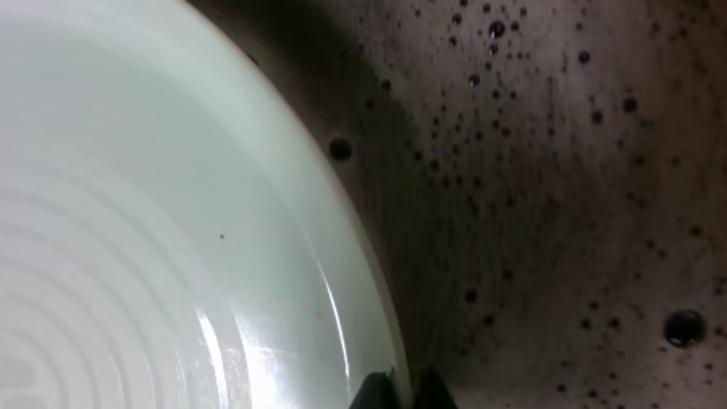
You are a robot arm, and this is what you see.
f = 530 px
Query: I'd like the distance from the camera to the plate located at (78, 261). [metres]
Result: 0.110 metres
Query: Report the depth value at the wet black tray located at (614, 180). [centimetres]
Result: 9.1 centimetres
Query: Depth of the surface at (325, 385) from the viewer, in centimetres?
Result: 10.1 centimetres
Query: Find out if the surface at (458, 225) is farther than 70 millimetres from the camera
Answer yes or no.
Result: yes
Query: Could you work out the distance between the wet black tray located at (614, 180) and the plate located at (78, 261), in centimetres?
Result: 10.6 centimetres
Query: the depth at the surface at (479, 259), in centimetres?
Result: 9.6 centimetres
